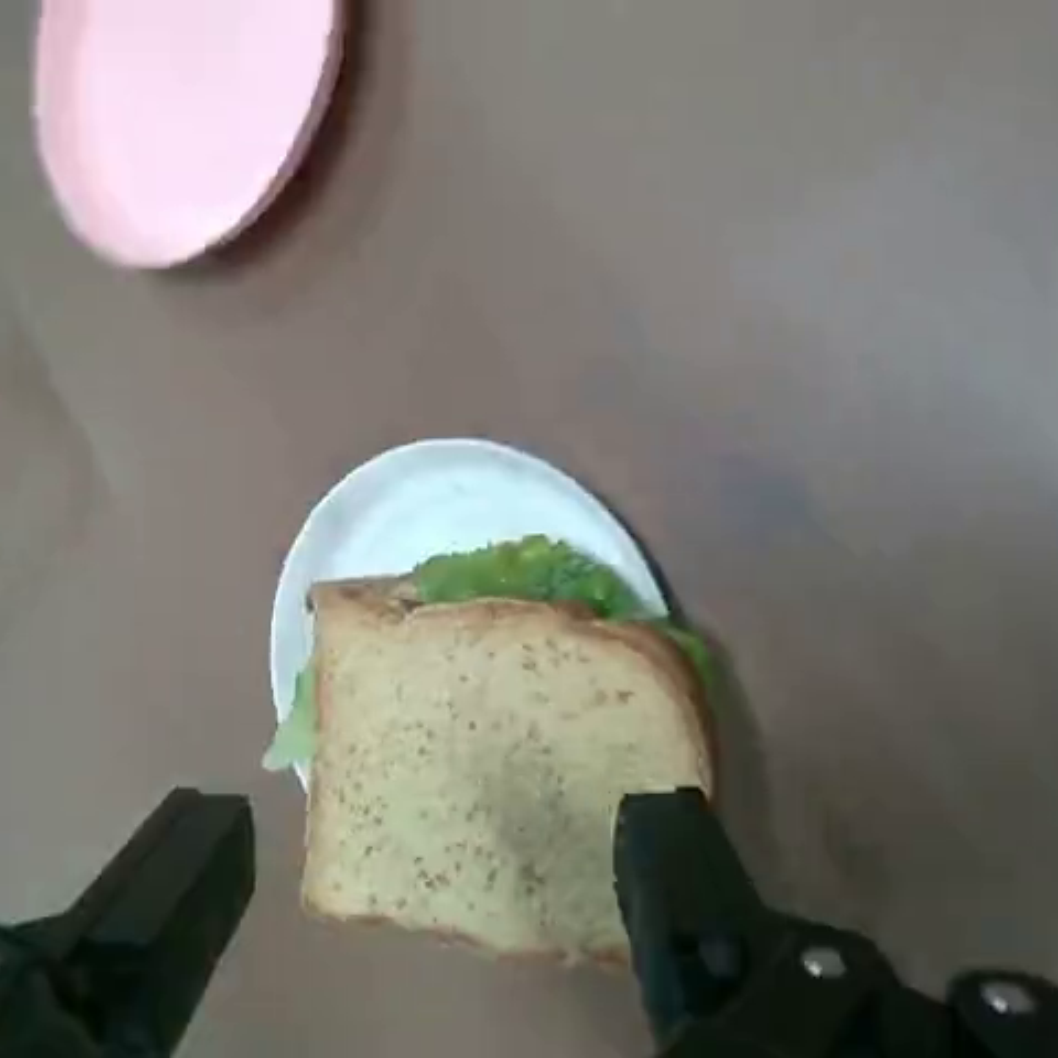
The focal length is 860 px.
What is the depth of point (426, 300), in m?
0.35
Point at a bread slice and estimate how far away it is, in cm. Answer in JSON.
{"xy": [490, 726], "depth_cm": 27.2}
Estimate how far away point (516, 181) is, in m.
0.33
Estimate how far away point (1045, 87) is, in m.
0.24
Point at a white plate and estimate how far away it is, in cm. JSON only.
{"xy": [450, 494], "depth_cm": 34.2}
